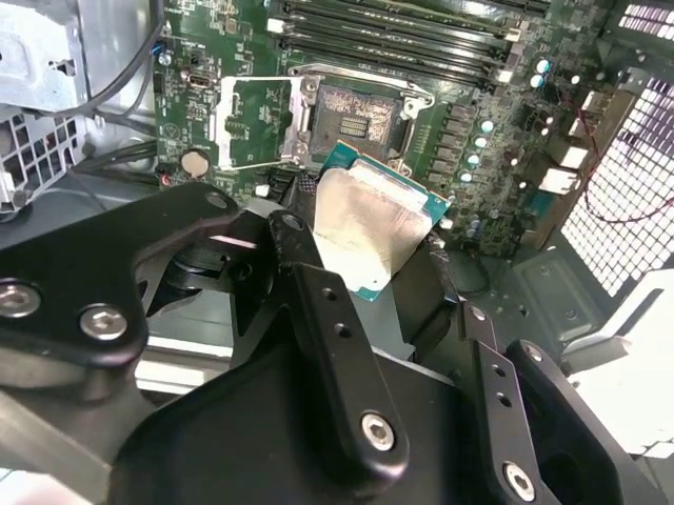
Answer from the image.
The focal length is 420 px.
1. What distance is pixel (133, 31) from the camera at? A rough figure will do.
28 cm
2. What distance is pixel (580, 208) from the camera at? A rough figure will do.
29 cm
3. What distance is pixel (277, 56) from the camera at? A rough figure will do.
28 cm
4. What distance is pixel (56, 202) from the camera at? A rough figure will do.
32 cm
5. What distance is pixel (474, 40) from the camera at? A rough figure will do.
26 cm
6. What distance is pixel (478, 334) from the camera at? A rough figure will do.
11 cm
